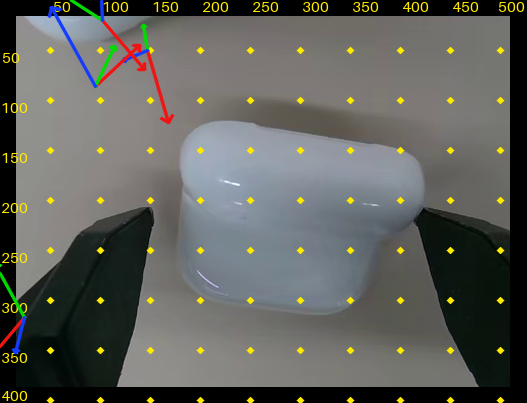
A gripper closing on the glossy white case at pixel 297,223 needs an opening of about 4.7 cm.
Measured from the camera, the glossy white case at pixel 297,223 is 8.8 cm away.
